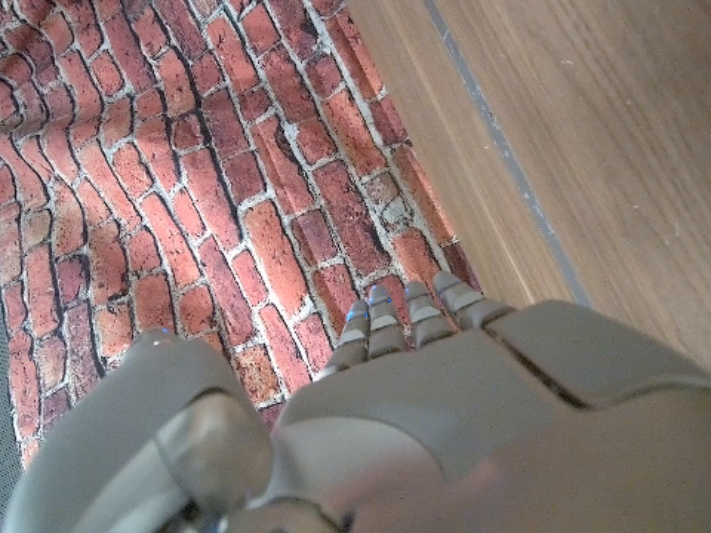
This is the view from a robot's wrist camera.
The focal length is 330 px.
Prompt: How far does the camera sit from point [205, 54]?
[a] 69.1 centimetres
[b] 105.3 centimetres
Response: a

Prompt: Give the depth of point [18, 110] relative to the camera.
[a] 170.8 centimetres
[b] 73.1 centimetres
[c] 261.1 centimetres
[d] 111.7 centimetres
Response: b

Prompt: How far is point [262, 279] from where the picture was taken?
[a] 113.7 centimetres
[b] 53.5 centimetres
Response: b

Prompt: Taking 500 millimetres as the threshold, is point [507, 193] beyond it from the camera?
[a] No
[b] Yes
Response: a

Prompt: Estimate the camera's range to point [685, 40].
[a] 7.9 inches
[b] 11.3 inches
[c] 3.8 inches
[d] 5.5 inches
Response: d

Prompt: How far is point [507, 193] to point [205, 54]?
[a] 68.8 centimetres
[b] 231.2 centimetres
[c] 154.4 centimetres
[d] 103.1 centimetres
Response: a

